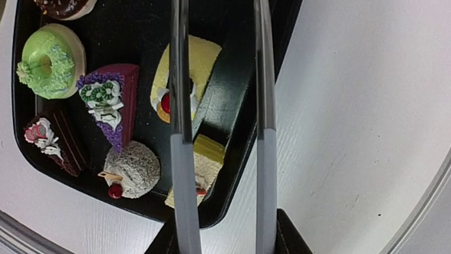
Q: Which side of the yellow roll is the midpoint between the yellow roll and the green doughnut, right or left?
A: left
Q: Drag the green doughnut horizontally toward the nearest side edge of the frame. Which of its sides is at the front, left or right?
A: left
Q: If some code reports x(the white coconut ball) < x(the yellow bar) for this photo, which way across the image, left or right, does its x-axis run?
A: right
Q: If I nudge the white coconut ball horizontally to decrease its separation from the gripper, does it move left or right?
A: right
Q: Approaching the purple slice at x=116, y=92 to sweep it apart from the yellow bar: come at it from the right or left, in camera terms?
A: right
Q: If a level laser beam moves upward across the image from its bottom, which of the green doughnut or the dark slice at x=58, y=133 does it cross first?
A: the dark slice
